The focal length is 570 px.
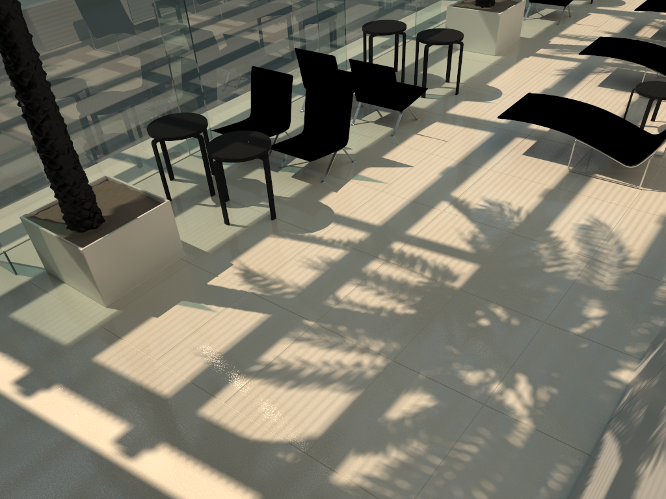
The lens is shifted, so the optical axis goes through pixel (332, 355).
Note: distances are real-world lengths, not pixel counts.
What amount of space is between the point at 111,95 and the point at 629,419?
614cm

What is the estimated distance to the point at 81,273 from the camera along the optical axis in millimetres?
5204

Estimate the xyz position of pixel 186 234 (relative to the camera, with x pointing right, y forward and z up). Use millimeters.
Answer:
(-1591, 6178, 1309)

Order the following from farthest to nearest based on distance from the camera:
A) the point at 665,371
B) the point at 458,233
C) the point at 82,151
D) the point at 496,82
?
the point at 496,82 → the point at 82,151 → the point at 458,233 → the point at 665,371

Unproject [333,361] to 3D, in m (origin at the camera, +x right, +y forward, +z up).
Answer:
(0.00, 4.69, -0.06)

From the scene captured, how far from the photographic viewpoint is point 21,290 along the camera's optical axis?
5606 millimetres

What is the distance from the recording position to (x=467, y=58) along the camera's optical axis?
32.0 ft

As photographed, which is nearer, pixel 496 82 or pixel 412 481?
pixel 412 481

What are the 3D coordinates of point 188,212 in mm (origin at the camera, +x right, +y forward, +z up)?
(-1653, 6508, 1633)

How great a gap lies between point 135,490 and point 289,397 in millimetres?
1297

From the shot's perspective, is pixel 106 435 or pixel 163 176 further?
pixel 163 176

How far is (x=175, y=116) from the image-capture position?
258 inches

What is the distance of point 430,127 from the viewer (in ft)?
25.7

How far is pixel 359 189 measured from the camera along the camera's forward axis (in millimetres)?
6705

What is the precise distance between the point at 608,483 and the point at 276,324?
3012 millimetres

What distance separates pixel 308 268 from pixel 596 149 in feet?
11.9

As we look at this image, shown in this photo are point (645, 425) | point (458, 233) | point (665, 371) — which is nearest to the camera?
point (645, 425)

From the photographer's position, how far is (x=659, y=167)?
675 cm

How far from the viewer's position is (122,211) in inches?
211

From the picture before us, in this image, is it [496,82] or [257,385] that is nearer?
[257,385]

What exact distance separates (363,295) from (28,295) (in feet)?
10.7

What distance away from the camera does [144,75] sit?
6.56m

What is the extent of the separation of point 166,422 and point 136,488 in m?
0.58
